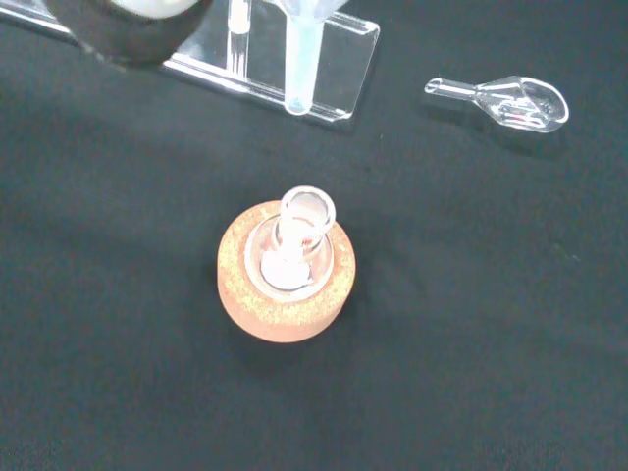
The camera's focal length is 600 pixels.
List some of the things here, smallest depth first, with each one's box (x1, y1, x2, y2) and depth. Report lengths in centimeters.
1. clear pear-shaped glass flask: [244, 186, 336, 302], 32.1 cm
2. cork ring stand: [217, 201, 356, 342], 32.9 cm
3. clear acrylic rack: [0, 0, 380, 124], 43.9 cm
4. clear pear-shaped glass flask: [425, 76, 569, 133], 44.9 cm

